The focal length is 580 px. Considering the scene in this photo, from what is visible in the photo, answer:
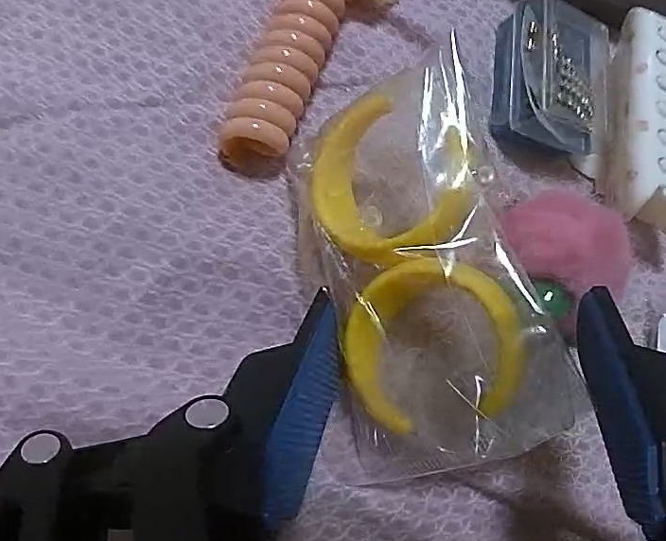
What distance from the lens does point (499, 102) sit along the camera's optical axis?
16.4cm

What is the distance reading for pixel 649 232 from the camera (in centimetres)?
17.0

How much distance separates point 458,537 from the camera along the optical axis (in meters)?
0.122

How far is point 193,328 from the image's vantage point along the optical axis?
12.4 cm

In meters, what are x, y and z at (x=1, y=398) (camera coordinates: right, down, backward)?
(-0.071, 0.030, -0.108)

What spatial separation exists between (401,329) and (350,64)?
3.19 inches

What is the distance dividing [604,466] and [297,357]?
9.3cm

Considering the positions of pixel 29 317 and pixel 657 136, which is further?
pixel 657 136

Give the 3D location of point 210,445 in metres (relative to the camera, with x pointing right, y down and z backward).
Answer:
(-0.018, 0.024, -0.077)

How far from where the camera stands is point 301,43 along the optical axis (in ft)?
0.466

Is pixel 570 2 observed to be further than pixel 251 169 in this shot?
Yes

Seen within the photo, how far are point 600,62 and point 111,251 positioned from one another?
0.490 ft

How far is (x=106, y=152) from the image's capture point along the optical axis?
5.07 inches

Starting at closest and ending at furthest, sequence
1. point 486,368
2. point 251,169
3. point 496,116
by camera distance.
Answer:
1. point 486,368
2. point 251,169
3. point 496,116

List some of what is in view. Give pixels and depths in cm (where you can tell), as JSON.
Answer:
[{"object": "orange spiral tie", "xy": [295, 62]}, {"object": "cream comb clip", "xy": [659, 119], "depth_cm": 14.7}, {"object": "pink pompom", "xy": [569, 242], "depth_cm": 12.7}, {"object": "dark pin box", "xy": [546, 77], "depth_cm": 15.4}]

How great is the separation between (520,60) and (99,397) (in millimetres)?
144

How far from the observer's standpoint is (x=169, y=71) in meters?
0.138

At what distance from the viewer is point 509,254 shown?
0.364 feet
